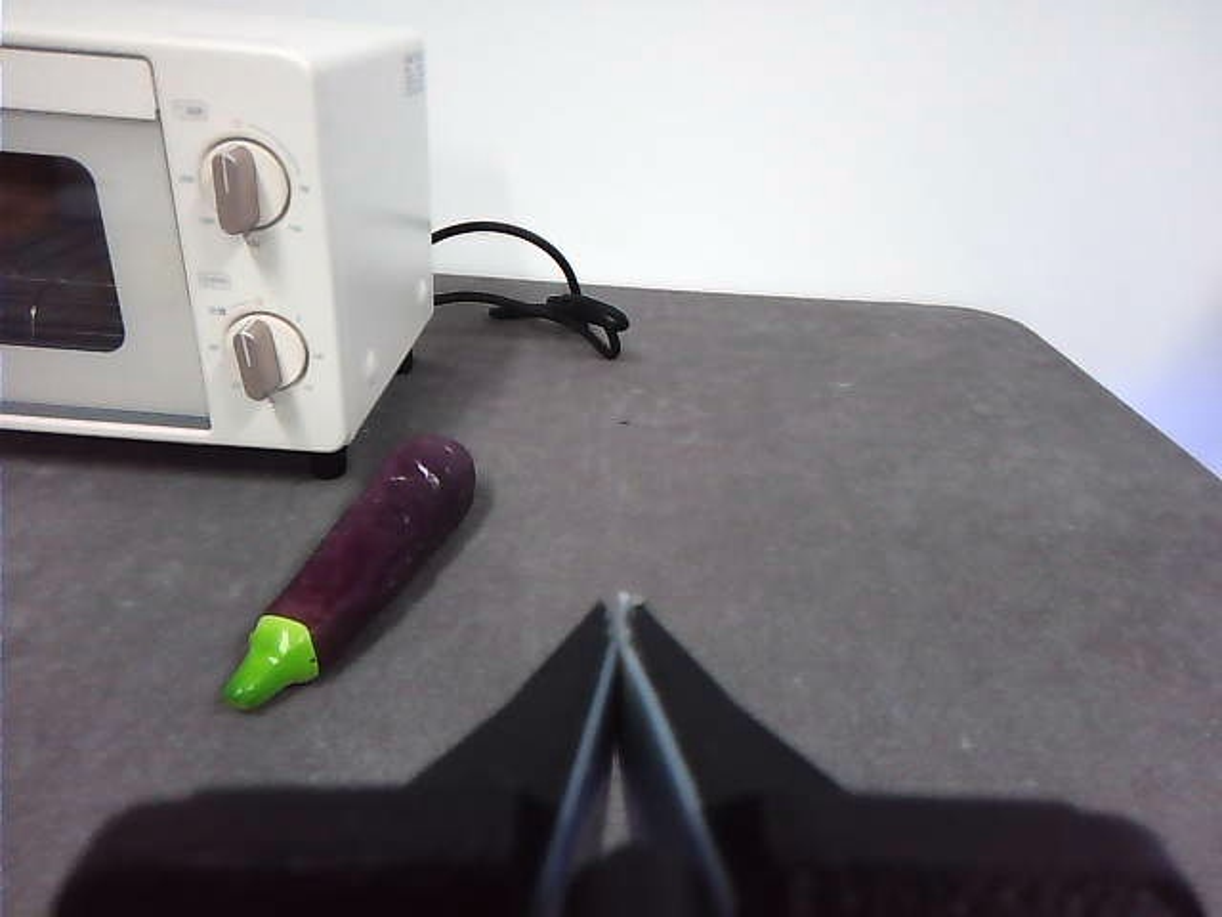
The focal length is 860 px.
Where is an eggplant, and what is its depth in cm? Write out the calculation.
Pixel: (417, 497)
Endpoints: (315, 548), (382, 605)
Apparent span = sqrt((382 - 315)**2 + (605 - 548)**2) = 88 px
Actual span ~ 3.5 cm
Depth = focal length * actual span / apparent span = 860 * 3.5 / 88 = 34.2 cm
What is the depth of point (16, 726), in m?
0.293
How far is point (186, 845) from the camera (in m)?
0.053
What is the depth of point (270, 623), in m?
0.312
